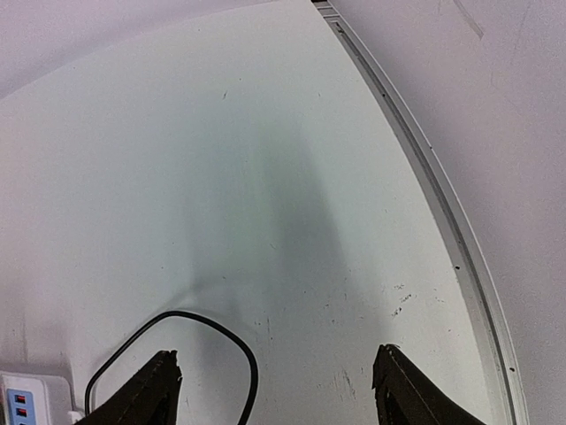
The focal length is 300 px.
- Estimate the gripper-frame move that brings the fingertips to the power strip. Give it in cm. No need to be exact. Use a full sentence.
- Reaching the power strip means the fingers travel 16 cm to the left, 9 cm down and 2 cm forward.
